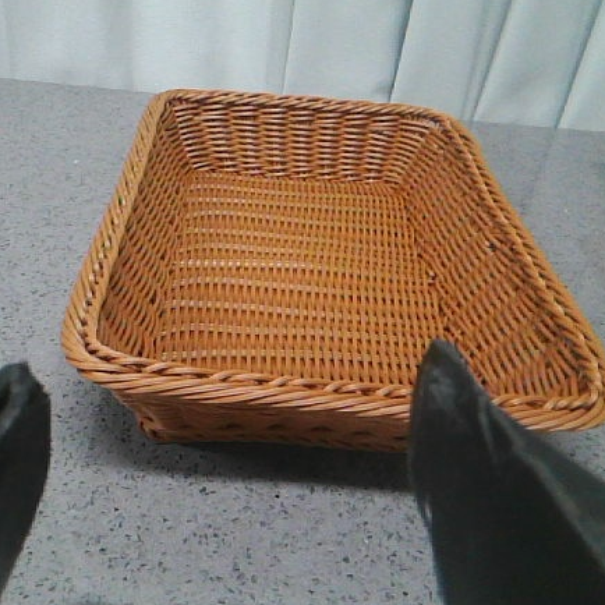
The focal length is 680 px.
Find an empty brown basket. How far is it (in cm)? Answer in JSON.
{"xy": [328, 259], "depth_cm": 45.8}
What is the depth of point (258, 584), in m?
0.273
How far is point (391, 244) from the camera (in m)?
0.479
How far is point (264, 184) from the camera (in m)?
0.544
